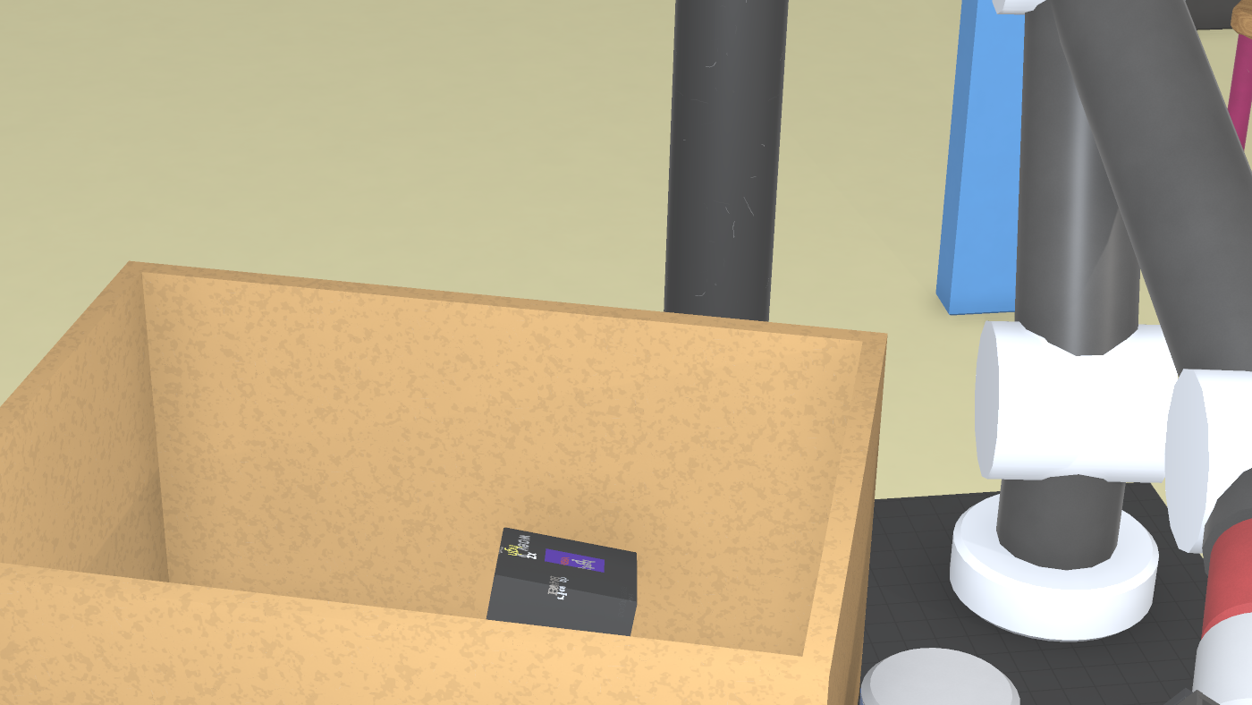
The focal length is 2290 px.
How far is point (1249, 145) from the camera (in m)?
3.63
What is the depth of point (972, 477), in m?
2.69
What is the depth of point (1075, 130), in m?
1.24
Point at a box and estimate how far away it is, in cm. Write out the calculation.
Pixel: (563, 584)
Edge pixels: (494, 573), (637, 599)
Size in the image = sqrt((637 - 494)^2 + (599 - 573)^2) = 145 px
Real size ≈ 7.1 cm
Depth = focal length * real size / size in the image = 2290 * 7.1 / 145 = 112.1 cm
